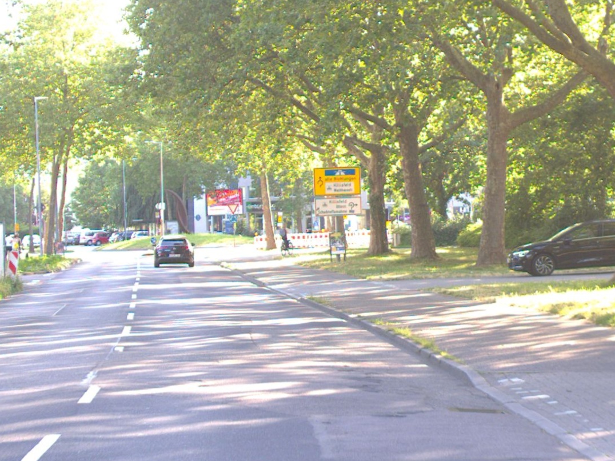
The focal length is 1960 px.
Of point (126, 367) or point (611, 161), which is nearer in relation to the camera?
point (126, 367)

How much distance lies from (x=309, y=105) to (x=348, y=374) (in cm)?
5105

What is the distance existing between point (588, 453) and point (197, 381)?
758cm

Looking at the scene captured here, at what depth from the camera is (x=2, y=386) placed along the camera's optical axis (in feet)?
70.5

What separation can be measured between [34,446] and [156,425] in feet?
6.60

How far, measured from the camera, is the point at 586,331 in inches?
1132

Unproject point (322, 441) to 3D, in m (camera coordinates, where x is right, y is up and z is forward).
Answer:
(0.12, -1.61, 15.03)

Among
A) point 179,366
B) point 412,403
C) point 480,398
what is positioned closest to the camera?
point 412,403

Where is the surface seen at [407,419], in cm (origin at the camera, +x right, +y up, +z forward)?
(88, -163, 1706)

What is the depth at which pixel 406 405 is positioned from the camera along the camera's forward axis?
1830cm

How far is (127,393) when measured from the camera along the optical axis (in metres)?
19.7

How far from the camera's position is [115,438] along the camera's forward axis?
15149mm

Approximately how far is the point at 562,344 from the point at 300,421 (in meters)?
10.1

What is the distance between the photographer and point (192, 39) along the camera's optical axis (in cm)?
7058

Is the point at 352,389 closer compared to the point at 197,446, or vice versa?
the point at 197,446

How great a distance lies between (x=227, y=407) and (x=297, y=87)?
2216 inches

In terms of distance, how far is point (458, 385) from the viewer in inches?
849

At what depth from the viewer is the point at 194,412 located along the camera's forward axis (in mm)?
17637

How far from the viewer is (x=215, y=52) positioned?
236ft

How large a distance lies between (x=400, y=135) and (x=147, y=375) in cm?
5194

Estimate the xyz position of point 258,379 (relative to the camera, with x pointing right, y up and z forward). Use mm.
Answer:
(-535, -1614, 21365)

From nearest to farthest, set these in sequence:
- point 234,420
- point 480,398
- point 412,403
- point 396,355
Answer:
1. point 234,420
2. point 412,403
3. point 480,398
4. point 396,355

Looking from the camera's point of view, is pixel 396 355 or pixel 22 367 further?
pixel 396 355
